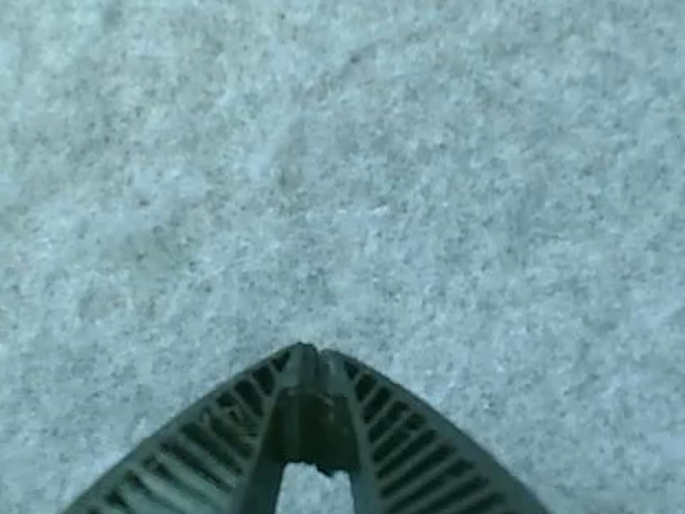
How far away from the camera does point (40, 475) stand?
0.487 feet

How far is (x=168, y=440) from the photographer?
0.103 metres

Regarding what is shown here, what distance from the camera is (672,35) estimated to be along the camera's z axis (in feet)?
0.463

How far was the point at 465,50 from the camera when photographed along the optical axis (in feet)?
0.481

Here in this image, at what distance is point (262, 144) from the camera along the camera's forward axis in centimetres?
15.1

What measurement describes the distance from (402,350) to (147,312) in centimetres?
5.2

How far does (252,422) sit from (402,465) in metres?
0.023

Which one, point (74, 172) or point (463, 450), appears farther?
point (74, 172)

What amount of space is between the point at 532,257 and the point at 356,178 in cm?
3.7

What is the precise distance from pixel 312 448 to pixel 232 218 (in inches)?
2.13

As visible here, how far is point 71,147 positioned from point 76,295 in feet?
0.103

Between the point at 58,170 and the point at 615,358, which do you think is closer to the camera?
the point at 615,358

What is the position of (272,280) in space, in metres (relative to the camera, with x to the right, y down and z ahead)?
(-0.014, 0.005, 0.147)

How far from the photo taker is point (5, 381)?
15.3cm

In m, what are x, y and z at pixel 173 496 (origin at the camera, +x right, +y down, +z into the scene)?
(-0.021, 0.029, 0.093)

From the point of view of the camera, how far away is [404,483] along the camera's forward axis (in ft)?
0.312

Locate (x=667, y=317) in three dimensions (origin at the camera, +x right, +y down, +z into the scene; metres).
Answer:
(0.059, 0.011, 0.134)

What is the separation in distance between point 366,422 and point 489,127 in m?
0.066

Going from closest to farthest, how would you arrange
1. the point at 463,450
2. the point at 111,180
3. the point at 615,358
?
the point at 463,450 < the point at 615,358 < the point at 111,180

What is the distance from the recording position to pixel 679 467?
0.129m

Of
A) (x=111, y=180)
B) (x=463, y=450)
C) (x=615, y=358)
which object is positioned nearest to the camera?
(x=463, y=450)

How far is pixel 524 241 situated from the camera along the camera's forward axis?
14.0 cm
